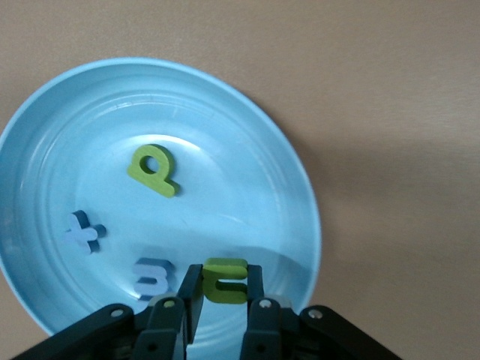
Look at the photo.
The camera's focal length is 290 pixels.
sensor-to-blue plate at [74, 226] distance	18.8 centimeters.
